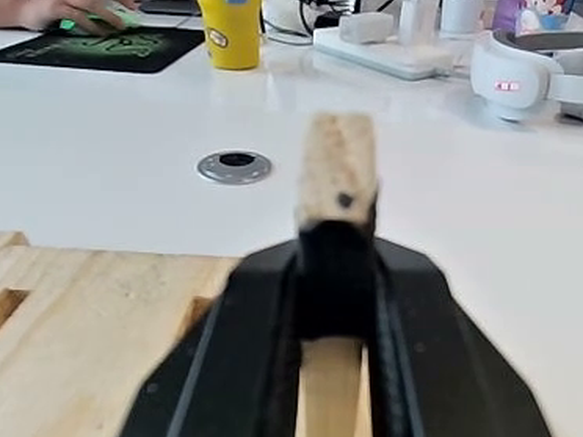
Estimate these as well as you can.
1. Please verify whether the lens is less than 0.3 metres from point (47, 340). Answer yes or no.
Yes.
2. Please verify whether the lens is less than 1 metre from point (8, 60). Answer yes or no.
Yes.
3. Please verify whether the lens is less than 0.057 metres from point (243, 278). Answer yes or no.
No.
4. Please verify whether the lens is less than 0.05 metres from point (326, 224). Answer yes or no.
No.
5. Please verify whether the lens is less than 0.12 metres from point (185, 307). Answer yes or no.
No.
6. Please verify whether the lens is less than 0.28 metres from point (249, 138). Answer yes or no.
No.
